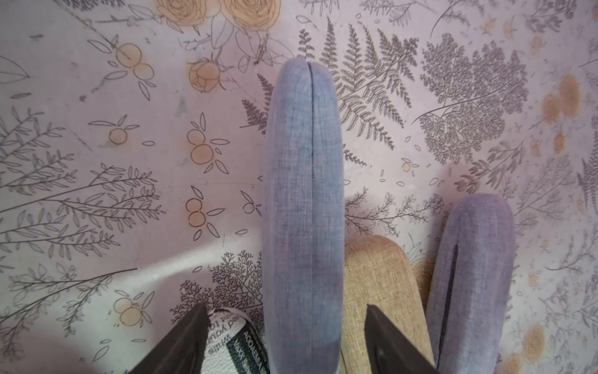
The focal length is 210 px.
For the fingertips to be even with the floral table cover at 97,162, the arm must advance 1.7 inches.
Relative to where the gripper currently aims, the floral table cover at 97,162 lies 4.1 inches to the left and 2.0 inches up.
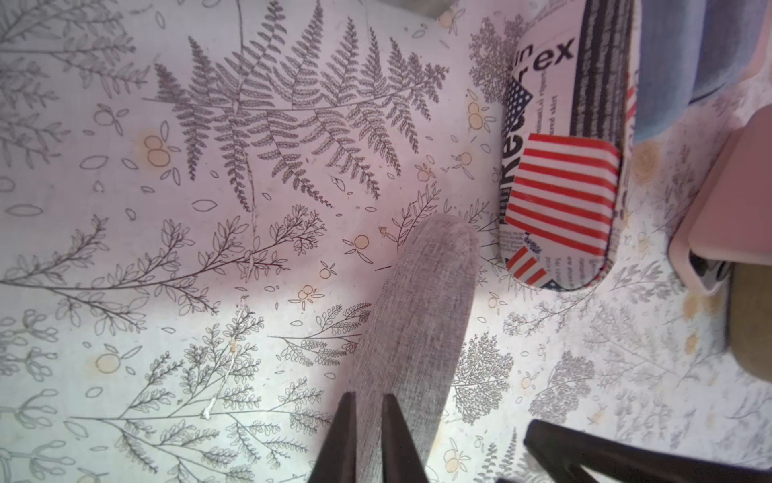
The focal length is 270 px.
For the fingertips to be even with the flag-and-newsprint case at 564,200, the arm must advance 3.2 inches.
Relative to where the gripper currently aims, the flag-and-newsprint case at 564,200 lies 4.1 inches to the right and 1.7 inches up.
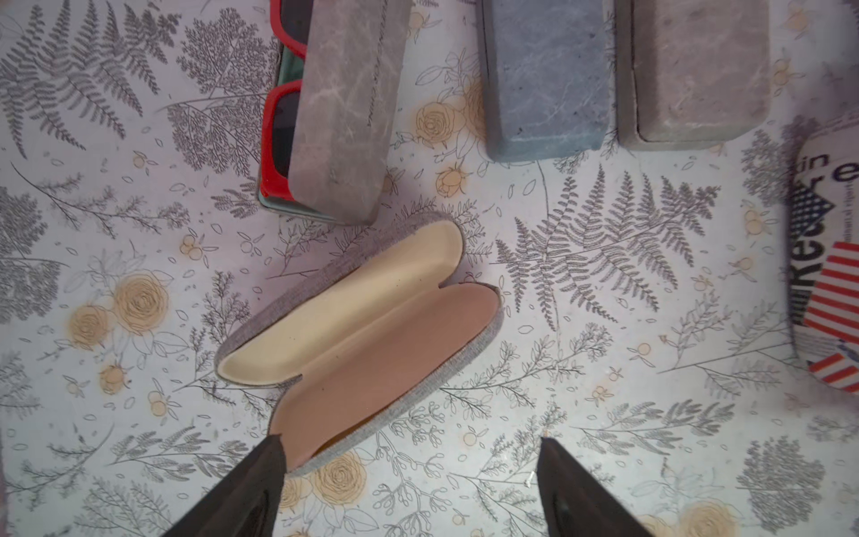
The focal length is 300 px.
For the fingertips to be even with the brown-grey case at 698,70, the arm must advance 5.6 inches.
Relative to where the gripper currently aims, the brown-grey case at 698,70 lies 6.3 inches to the right and 4.3 inches up.
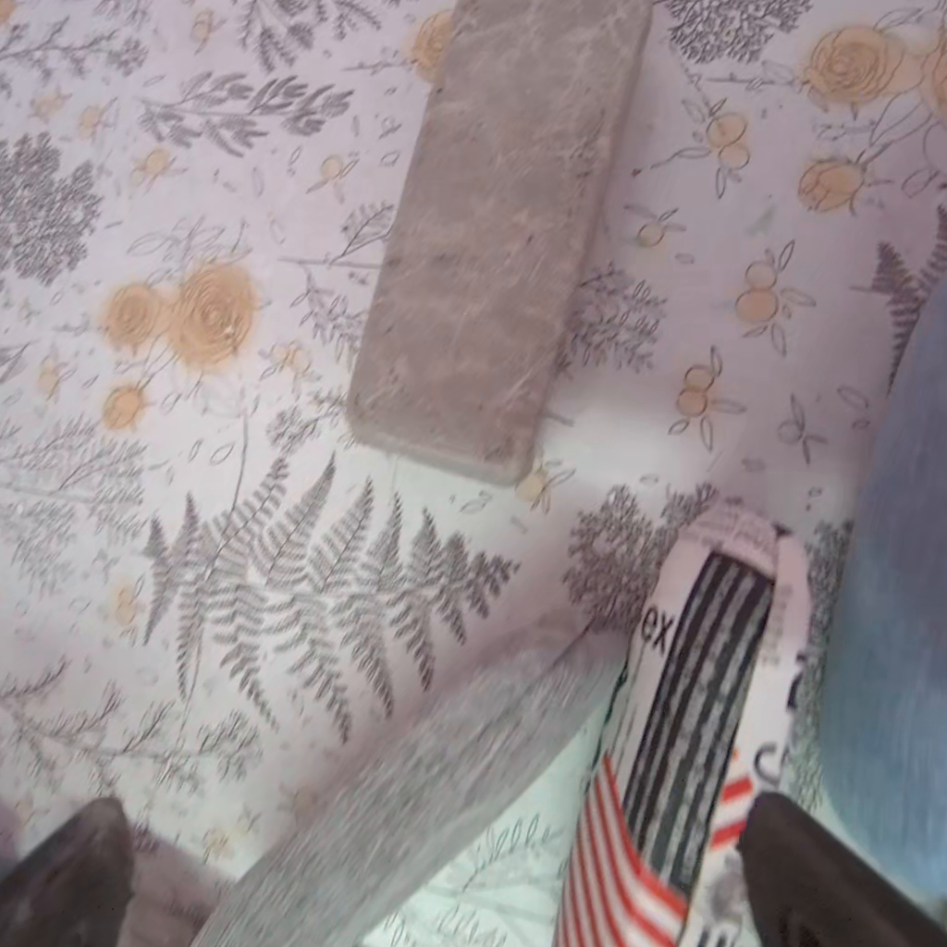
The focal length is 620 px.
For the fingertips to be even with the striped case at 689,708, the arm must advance 2.3 inches.
